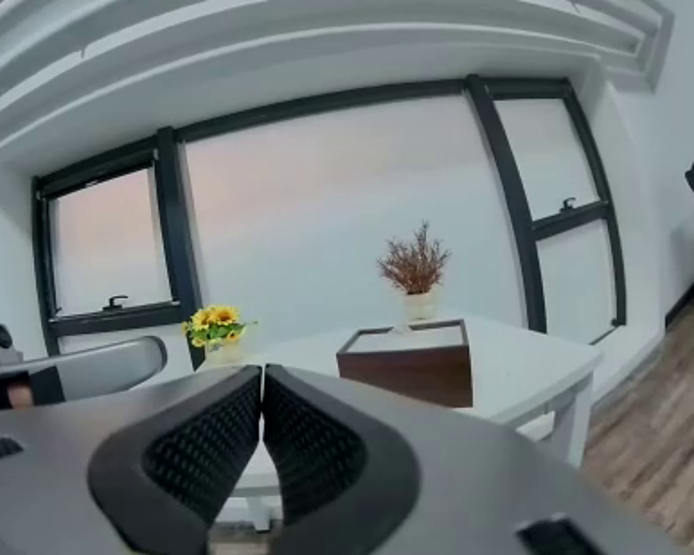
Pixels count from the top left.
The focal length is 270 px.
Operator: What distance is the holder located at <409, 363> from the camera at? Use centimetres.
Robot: 41.4
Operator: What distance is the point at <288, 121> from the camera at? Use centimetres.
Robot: 119.8
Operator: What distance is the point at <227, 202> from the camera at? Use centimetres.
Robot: 115.8
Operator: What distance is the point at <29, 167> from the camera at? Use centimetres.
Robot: 75.3
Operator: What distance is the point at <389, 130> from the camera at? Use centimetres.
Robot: 130.1
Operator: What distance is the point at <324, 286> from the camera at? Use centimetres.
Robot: 126.6
